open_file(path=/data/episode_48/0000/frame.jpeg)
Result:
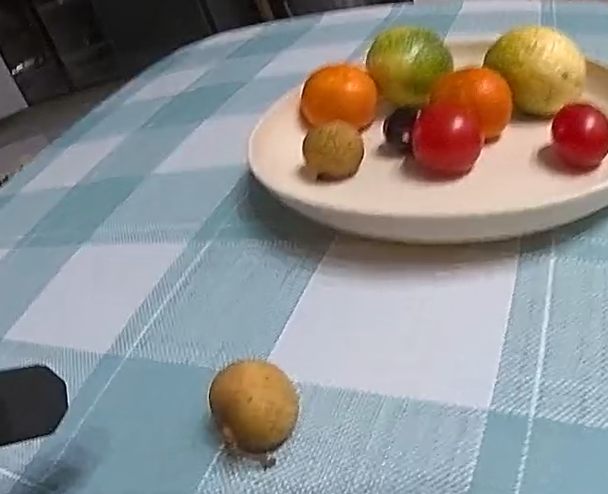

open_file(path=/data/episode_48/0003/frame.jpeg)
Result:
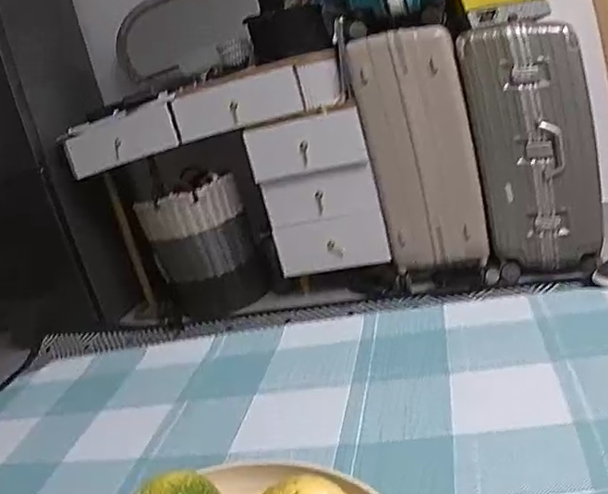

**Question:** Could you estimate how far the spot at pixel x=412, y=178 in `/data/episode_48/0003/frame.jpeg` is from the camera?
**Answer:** The camera is 185.4cm from the spot at pixel x=412, y=178 in `/data/episode_48/0003/frame.jpeg`.

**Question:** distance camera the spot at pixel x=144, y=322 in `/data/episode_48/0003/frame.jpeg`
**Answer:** 214.9cm from the camera.

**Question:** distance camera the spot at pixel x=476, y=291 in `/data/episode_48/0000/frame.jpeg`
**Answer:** Roughly 19.8cm from the viewpoint.

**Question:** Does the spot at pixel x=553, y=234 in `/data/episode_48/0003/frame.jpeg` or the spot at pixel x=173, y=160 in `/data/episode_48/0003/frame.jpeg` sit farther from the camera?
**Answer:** the spot at pixel x=173, y=160 in `/data/episode_48/0003/frame.jpeg`

